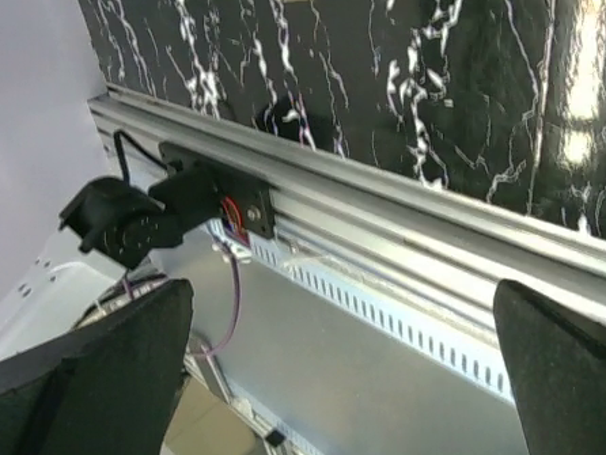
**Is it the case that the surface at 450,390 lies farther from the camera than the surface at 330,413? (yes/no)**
no

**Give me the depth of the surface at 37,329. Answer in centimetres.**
approximately 50.0 cm

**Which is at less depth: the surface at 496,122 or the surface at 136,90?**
the surface at 496,122

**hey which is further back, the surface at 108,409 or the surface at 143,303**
the surface at 143,303

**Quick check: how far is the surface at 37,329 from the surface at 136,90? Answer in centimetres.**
approximately 30.0 cm

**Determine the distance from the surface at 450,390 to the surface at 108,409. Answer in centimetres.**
approximately 41.0 cm

